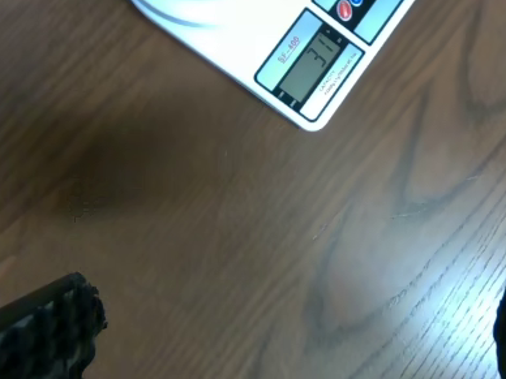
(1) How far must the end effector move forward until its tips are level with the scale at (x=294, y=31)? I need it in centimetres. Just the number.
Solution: 24.8
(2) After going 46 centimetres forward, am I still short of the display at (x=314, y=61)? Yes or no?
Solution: No
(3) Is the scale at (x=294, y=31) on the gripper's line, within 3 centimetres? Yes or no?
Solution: Yes
